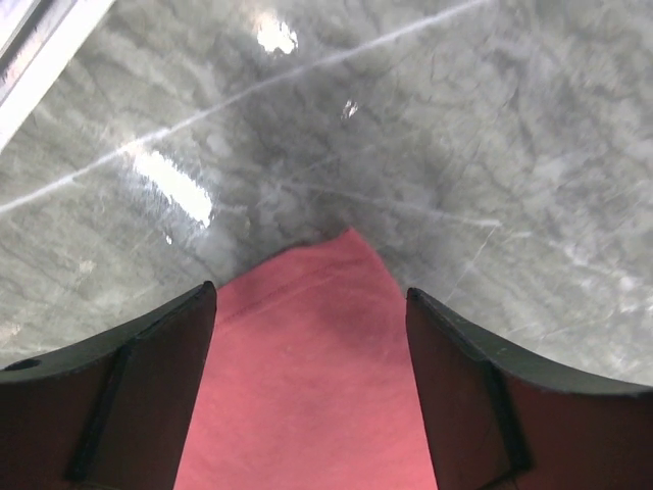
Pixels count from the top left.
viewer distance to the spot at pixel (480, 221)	17 centimeters
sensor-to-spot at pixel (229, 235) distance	16 centimeters
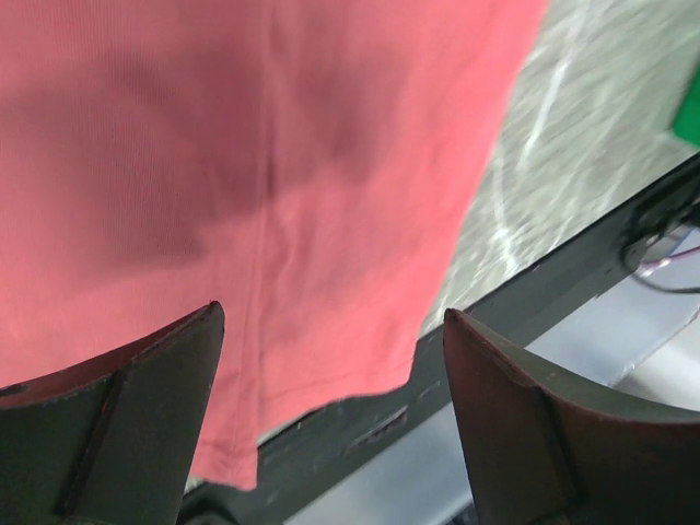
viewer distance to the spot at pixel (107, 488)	8 centimeters
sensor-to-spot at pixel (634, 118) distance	29 centimeters
